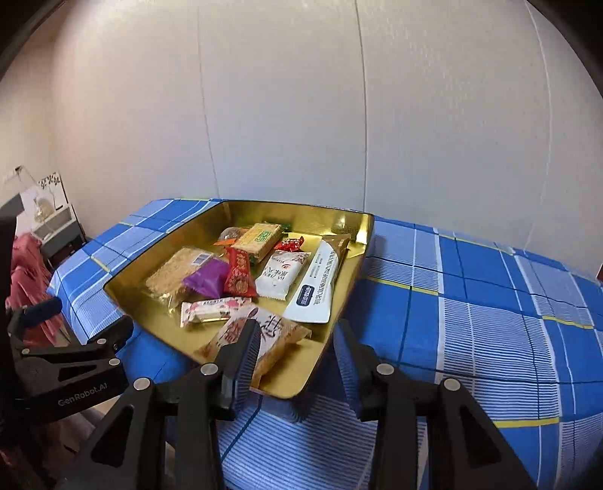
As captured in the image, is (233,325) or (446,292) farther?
(446,292)

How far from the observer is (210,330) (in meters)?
0.226

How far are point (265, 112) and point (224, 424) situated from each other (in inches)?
20.59

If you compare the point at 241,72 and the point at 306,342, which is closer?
the point at 306,342

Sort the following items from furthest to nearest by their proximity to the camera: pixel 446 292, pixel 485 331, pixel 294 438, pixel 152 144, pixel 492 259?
pixel 152 144, pixel 492 259, pixel 446 292, pixel 485 331, pixel 294 438

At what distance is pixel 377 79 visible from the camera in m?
0.297

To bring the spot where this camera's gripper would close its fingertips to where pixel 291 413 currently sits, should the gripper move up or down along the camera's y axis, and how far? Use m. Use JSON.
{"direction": "down", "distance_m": 0.063}

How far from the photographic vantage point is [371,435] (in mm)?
129

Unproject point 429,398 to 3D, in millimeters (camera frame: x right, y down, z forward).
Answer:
(46, 47, 61)

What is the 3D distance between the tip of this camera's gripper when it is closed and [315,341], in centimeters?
9.1

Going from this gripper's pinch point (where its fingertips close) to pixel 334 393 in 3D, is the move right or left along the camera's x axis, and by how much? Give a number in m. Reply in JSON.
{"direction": "right", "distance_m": 0.028}

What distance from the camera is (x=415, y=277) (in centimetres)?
27.0

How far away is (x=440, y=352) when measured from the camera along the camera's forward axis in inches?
6.98

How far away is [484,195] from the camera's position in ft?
1.055

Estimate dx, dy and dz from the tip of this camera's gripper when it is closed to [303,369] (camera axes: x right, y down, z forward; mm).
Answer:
(5, 57, 58)

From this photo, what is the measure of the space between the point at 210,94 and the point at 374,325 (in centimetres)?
59.5

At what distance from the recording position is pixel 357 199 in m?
0.452

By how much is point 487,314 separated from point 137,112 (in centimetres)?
102.9

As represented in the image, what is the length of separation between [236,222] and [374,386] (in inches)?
15.64

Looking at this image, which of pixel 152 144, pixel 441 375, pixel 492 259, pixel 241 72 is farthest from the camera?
pixel 152 144

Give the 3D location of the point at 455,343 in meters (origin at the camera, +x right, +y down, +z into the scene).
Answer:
(0.158, 0.080, 0.181)

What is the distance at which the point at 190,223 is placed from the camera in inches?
13.54

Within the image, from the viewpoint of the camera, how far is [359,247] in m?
0.329

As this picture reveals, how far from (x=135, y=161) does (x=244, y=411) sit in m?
0.927

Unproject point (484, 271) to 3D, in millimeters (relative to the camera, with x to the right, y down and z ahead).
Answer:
(278, 13, 261)

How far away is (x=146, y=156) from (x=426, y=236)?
2.842 ft

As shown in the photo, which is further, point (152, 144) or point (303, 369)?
point (152, 144)
